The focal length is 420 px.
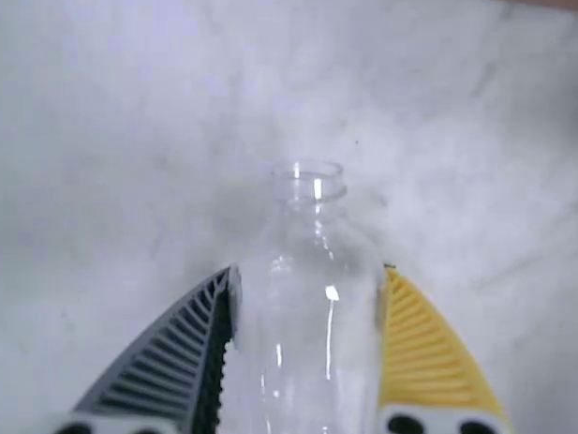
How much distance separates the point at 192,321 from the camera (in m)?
0.102

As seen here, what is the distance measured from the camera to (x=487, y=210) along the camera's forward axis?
131 millimetres

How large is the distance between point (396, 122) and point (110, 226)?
9.4 cm

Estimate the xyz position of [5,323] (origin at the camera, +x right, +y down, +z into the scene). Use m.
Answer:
(-0.097, 0.036, 0.145)

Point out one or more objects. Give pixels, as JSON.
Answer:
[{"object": "clear bottle", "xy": [306, 301]}]

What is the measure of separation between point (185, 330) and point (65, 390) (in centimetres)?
8.5

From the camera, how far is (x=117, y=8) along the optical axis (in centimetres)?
11.8

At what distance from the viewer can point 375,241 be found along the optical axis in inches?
5.29

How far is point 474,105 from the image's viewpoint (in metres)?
0.123

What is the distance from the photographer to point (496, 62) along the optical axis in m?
0.120

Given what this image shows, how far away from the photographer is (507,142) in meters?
0.126

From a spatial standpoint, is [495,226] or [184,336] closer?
[184,336]

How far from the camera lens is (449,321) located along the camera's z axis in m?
0.142

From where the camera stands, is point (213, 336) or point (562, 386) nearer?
point (213, 336)

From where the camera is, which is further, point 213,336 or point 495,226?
point 495,226

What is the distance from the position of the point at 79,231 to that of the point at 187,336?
6.2cm

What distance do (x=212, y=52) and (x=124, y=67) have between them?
2.6cm

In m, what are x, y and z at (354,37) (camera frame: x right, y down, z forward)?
(0.018, -0.050, 0.119)
